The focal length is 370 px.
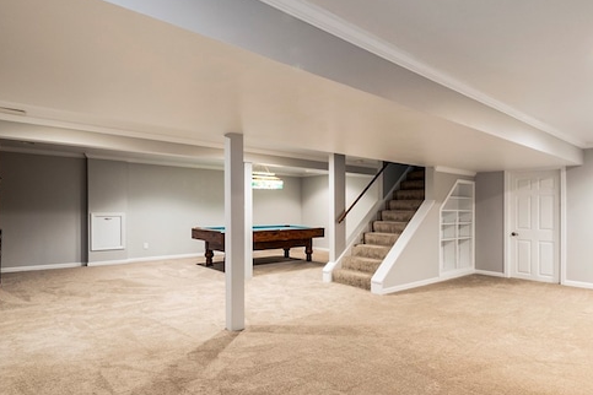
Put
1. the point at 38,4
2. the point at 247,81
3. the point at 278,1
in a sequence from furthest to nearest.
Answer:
the point at 247,81
the point at 278,1
the point at 38,4

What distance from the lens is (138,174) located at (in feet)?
28.9

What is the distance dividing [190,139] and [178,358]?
12.4 ft

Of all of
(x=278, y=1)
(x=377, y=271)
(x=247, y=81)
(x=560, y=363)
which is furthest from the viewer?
(x=377, y=271)

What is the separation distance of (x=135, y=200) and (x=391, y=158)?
5954mm

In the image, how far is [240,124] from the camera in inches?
137

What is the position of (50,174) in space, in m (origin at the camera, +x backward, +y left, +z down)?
(-7.79, 4.77, -0.42)

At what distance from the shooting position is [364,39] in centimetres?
223

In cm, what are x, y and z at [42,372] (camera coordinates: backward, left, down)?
(-288, 187, 130)

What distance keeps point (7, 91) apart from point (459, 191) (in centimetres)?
646

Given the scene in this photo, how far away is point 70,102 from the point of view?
2.92 meters

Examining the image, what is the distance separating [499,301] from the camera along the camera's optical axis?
4697 millimetres

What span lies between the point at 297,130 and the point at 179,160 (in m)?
5.60

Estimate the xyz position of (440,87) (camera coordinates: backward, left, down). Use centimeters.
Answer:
(-284, -112, -85)

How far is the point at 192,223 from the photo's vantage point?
31.3ft

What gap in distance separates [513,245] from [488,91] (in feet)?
14.3

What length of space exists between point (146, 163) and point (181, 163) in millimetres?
737

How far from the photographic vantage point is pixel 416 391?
2378 millimetres

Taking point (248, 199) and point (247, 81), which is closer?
point (247, 81)

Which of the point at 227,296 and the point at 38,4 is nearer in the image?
the point at 38,4

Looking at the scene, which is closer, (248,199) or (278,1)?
(278,1)

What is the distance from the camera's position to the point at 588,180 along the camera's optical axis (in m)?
5.45

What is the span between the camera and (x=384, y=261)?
5.52 m
